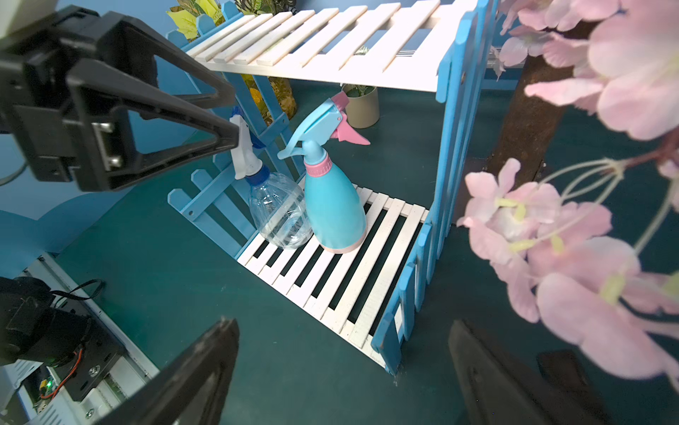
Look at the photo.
In the wrist camera image, the vertical offset of the shelf rack located at <450, 110> from the gripper's pointing line is 7.3 centimeters up.
The teal bottle located at <336, 209> is located 22.1 centimeters from the end effector's fingertips.
To bring the tool in line with the shelf rack located at <450, 110>, nudge it right.
